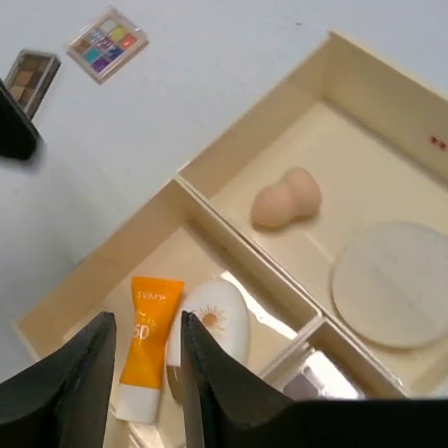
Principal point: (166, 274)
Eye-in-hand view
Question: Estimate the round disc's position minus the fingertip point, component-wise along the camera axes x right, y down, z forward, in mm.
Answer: [170, -14, 154]

